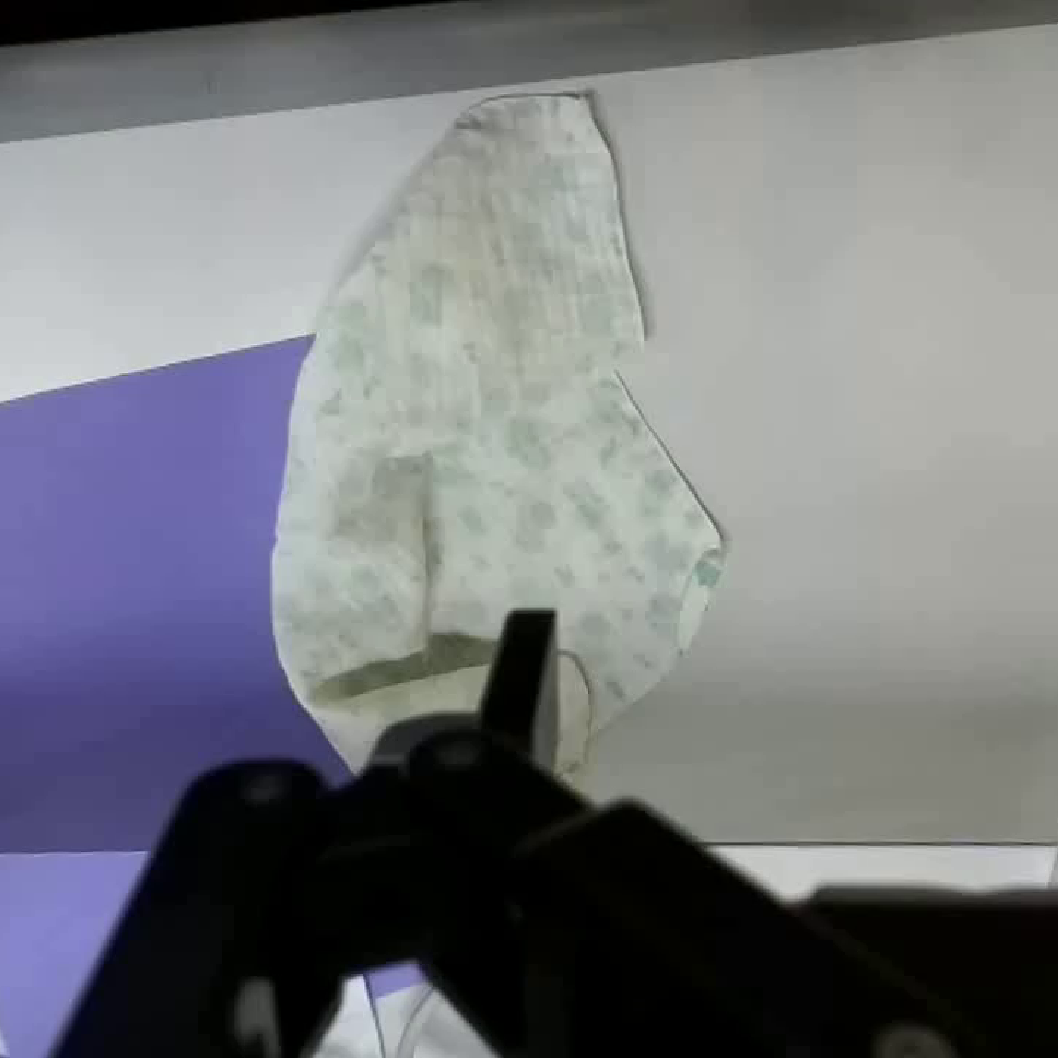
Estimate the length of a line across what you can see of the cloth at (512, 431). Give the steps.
True size ~ 16.2 cm
Endpoints: (290, 427), (653, 435)
Size in the image = sqrt((653 - 290)**2 + (435 - 427)**2) = 363 px
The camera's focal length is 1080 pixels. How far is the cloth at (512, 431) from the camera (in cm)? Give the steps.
Depth = focal length * true size / size in the image = 1080 * 16.2 / 363 = 48.2 cm
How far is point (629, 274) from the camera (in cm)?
47.1
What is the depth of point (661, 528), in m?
0.515
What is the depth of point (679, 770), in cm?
55.5
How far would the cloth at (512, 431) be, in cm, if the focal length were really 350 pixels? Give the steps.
Depth = focal length * true size / size in the image = 350 * 16.2 / 363 = 15.6 cm
